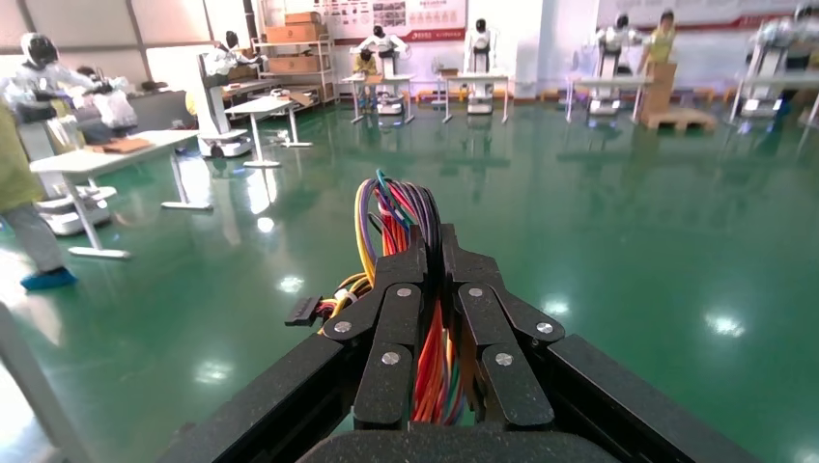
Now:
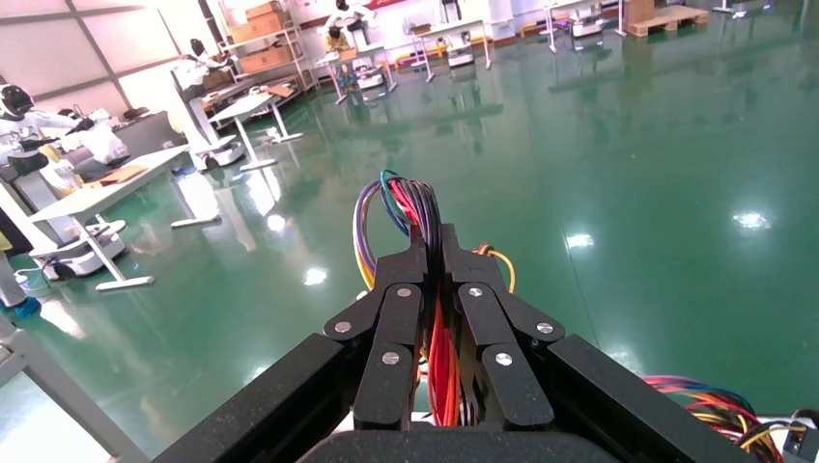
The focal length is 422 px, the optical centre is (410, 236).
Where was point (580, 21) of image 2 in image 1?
[598, 100]
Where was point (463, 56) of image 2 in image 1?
[482, 106]
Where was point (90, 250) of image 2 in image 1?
[73, 211]
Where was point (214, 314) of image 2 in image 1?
[183, 304]
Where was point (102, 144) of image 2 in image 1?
[113, 108]
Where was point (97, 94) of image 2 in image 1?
[121, 59]
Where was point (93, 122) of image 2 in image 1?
[111, 88]
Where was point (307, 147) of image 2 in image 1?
[313, 157]
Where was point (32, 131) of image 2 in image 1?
[49, 83]
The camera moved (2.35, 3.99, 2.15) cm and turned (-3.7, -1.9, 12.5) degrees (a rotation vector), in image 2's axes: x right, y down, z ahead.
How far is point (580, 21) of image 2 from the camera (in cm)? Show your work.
In image 1: (598, 100)
Lens distortion: small
Corrected for the turn = (598, 100) rotated by (3.7, 1.9, -12.5) degrees = (582, 26)
Parallax in y = 26 - 21 = 5 px, too small to triangulate
Estimated depth: about 496.1 cm
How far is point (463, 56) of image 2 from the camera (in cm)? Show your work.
In image 1: (482, 106)
Lens distortion: small
Corrected for the turn = (482, 106) rotated by (3.7, 1.9, -12.5) degrees = (464, 60)
Parallax in y = 60 - 56 = 4 px, too small to triangulate
Estimated depth: about 549.3 cm
